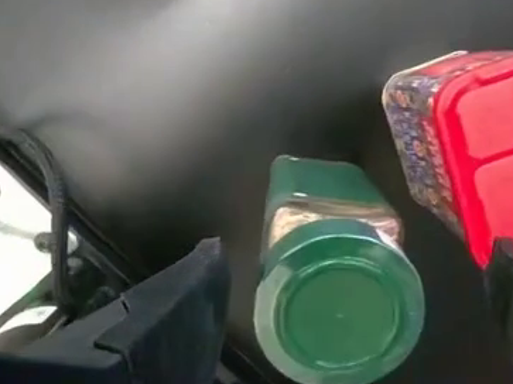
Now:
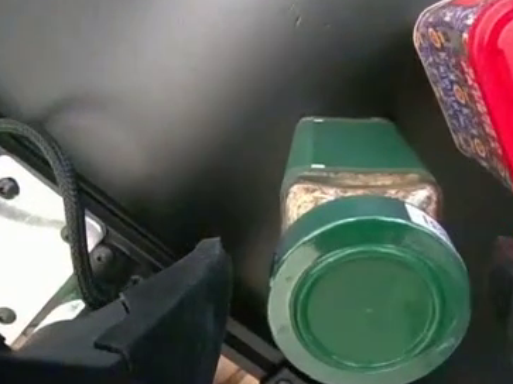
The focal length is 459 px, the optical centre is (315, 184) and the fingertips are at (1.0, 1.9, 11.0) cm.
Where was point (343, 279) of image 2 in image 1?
[323, 286]
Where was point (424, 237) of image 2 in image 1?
[391, 256]
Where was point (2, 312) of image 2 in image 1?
out of view
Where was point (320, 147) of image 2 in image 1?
[300, 179]
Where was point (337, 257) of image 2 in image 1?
[318, 267]
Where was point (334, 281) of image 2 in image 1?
[314, 288]
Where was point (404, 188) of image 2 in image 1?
[373, 218]
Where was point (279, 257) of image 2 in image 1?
[267, 266]
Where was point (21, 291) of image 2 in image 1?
out of view
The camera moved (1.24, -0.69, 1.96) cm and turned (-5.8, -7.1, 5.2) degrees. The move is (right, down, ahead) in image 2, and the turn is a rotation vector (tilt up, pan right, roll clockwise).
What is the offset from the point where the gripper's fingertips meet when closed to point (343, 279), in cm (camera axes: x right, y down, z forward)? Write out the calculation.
In image 1: (323, 286)
Lens distortion: small
With the camera's turn undone = (323, 286) rotated by (5.8, 7.1, -5.2) degrees = (387, 235)
Parallax in x = 387 - 343 = 44 px
Pixels from centre = 387 - 315 = 72 px
Depth = (focal length * move right - pixels from centre * move ahead) / parallax = (459 * 1.24 - 72 * 1.96) / 44 = (569.16 - 141.12) / 44 = 428.04 / 44 = 9.7 cm
Right of the camera = (x - centre x) * depth / focal length = (343 - 315) * 9.7 / 459 = 0.6 cm
Down from the camera = (y - centre y) * depth / focal length = (279 - 184) * 9.7 / 459 = 2.0 cm
Offset = (right, down, depth) - fingertips = (0.6, 2.0, 9.7) - (1.0, 1.9, 11.0) = (-0.4, 0.1, -1.3) cm
Between the fingers? yes
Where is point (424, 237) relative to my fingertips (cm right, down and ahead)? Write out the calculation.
In image 1: (391, 256)
Lens distortion: small
With the camera's turn undone = (391, 256) rotated by (5.8, 7.1, -5.2) degrees = (454, 200)
Parallax in y = 200 - 237 = -37 px
Pixels from centre = 200 - 184 = 16 px
Depth = (focal length * move down - pixels from centre * move ahead) / parallax = (459 * (-0.69) - 16 * 1.96) / (-37) = (-316.71 - 31.36) / (-37) = -348.07 / (-37) = 9.4 cm
Right of the camera = (x - centre x) * depth / focal length = (424 - 315) * 9.4 / 459 = 2.2 cm
Down from the camera = (y - centre y) * depth / focal length = (237 - 184) * 9.4 / 459 = 1.1 cm
Offset = (right, down, depth) - fingertips = (2.2, 1.1, 9.4) - (1.0, 1.9, 11.0) = (1.2, -0.8, -1.6) cm
Between the fingers? maybe
